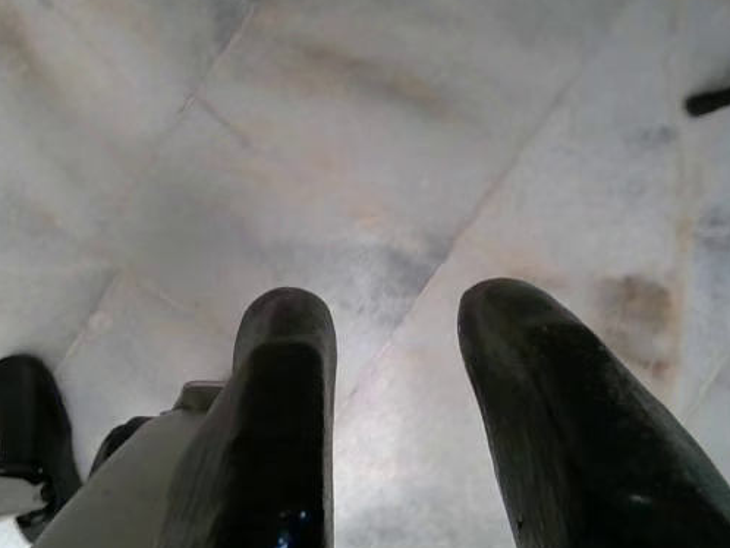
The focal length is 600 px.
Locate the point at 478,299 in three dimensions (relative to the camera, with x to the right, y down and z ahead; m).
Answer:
(0.018, 0.004, 0.097)

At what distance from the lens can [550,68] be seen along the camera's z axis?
65.7cm

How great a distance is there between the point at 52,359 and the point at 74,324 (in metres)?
0.043

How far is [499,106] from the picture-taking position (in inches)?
25.50

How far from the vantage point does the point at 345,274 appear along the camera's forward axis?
621 millimetres

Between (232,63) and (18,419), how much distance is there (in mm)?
420

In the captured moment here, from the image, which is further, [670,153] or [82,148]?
[670,153]

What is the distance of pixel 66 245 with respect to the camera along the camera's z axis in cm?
59.5

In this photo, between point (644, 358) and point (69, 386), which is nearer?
point (69, 386)

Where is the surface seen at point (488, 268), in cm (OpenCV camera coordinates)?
(12.9, -0.5, 63.5)

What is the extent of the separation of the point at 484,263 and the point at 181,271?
31.8 cm

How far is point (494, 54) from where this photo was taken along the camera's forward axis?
2.136ft

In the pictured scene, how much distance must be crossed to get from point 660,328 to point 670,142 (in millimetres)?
203

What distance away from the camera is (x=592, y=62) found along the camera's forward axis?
663 mm

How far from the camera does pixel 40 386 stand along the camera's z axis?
568mm

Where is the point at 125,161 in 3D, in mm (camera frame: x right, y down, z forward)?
(-251, -118, 605)

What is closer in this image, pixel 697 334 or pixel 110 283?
pixel 110 283

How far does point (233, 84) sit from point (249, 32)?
58mm

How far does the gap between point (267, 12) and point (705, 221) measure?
1.726 feet

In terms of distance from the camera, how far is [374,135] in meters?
0.633

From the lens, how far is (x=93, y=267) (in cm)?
59.7
